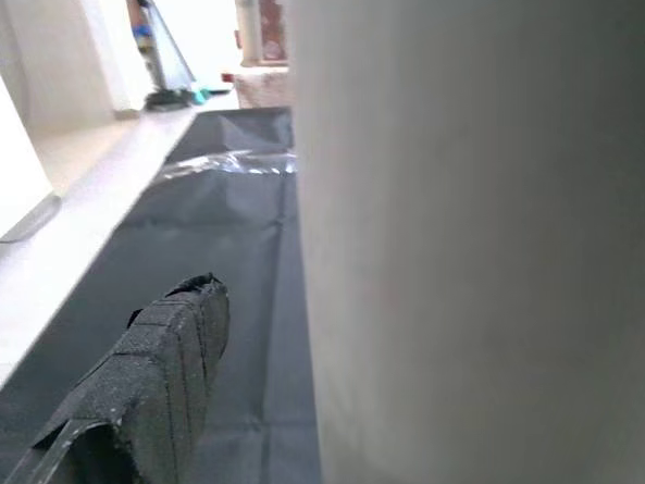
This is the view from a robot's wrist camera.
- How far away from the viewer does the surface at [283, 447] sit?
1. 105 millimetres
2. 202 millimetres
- 2
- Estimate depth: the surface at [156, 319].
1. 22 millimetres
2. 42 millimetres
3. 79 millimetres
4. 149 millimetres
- 3
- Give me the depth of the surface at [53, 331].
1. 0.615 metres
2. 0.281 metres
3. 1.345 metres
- 2
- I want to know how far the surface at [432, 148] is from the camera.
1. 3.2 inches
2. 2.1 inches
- 2
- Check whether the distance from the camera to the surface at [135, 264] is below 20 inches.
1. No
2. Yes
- 2
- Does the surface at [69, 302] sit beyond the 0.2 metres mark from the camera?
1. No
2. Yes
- 2
